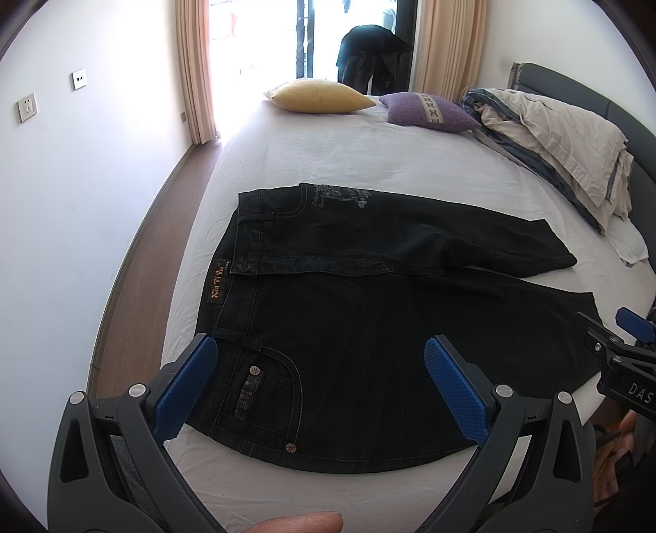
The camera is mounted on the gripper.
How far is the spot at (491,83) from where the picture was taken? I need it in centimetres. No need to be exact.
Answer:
The camera is 180 centimetres from the spot at (491,83).
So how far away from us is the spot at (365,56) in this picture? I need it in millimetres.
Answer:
1680 millimetres or so.
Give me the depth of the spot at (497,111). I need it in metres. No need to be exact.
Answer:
Somewhere near 0.80 metres.
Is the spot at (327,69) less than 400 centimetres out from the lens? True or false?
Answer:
True
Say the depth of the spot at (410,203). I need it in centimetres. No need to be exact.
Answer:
It's 44 centimetres away.
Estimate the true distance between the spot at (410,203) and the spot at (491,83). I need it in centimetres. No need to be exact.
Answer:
They're about 289 centimetres apart.
